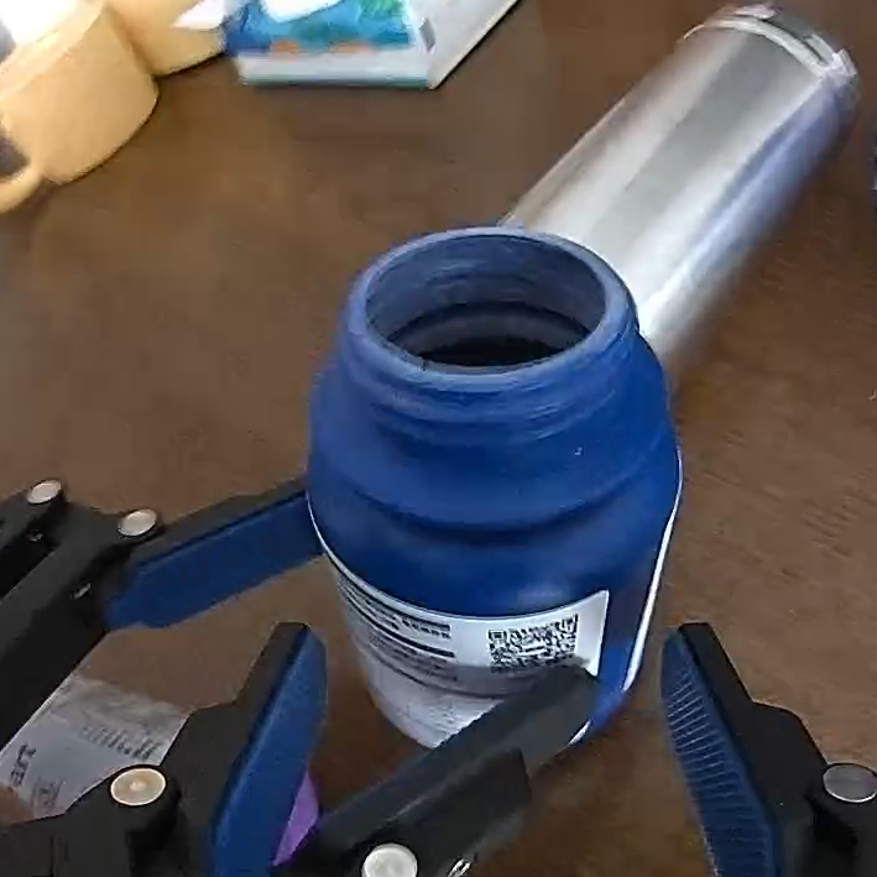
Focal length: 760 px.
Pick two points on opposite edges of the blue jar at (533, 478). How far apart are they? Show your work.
Actual size: about 5.7 cm
Edge pixels: (308, 500), (679, 465)
Size in pixels = sqrt((679 - 308)^2 + (500 - 465)^2) = 373 px
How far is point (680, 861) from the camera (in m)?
0.147
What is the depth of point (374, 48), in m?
0.312
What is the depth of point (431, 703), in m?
0.131
